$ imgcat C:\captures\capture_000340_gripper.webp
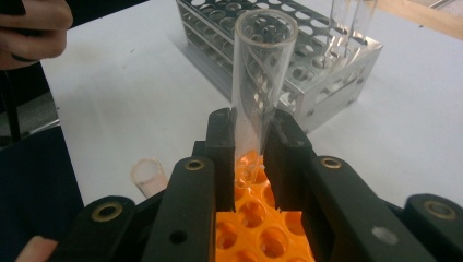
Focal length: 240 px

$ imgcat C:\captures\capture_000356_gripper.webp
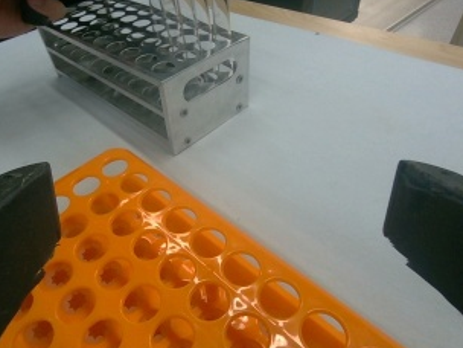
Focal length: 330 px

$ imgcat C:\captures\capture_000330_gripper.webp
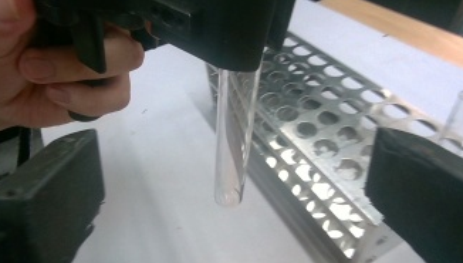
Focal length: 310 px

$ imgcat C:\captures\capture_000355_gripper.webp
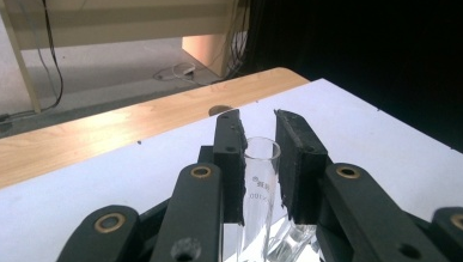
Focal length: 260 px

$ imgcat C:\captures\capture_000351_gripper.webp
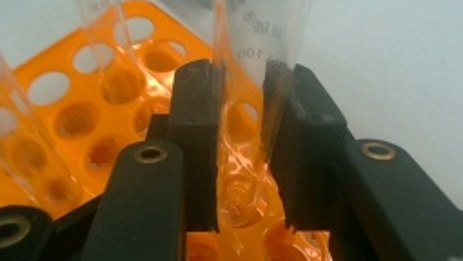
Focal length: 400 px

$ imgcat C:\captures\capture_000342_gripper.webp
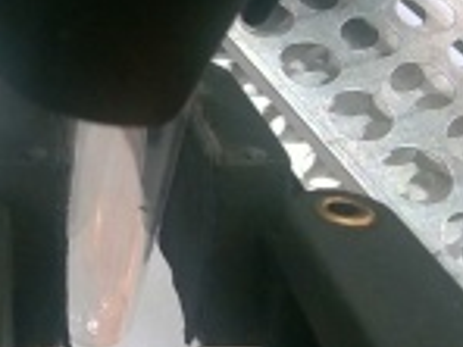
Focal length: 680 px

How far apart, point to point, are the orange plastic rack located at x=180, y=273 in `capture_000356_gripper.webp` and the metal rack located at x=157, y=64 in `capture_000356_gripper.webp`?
17.6 cm

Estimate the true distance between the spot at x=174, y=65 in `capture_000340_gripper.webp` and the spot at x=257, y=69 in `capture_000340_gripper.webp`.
30.3 cm

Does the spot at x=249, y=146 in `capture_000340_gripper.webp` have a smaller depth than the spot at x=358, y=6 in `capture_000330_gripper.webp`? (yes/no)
Yes

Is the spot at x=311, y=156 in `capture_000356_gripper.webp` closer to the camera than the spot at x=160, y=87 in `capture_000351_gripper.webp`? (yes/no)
No

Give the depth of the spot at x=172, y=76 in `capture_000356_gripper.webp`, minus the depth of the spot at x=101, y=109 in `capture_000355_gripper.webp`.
-118.7 cm

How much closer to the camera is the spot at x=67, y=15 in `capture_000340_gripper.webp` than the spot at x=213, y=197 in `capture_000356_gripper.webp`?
7.9 cm

